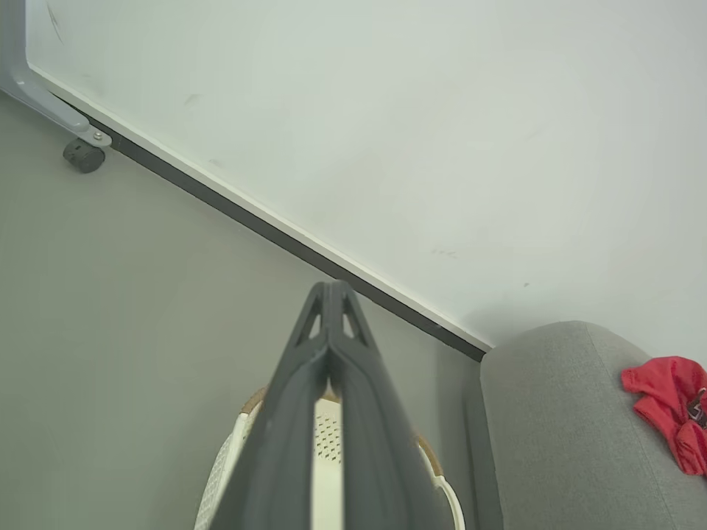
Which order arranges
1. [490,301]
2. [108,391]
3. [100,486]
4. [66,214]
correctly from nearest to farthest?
[100,486] < [108,391] < [66,214] < [490,301]

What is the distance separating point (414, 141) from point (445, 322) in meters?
0.43

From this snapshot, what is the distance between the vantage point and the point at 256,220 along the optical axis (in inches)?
29.44

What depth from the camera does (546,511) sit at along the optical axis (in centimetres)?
49.7

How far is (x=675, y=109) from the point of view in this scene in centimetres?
56.8

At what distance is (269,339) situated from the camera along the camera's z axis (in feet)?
2.06

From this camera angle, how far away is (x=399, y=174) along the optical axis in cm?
66.7

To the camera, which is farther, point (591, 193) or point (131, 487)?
point (591, 193)

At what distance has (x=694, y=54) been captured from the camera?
0.52 metres

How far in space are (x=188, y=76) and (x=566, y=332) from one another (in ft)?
2.65

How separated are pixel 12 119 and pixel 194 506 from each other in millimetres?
719

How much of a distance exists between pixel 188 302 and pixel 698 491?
765mm

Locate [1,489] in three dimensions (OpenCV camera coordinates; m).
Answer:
(-0.359, 0.230, 0.307)

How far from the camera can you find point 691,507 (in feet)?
1.38

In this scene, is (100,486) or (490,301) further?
(490,301)

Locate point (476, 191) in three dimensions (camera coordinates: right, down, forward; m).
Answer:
(0.227, -0.136, 0.675)

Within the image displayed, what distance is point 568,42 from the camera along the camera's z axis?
0.53 m

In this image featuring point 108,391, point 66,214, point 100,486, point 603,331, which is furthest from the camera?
point 603,331

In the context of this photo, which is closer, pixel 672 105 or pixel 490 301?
pixel 672 105

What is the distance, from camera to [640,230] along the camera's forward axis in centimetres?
69.4

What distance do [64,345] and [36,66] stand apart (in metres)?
0.53

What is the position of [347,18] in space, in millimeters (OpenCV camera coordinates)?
(-7, -365, 533)

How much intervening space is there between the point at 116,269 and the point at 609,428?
0.78 meters
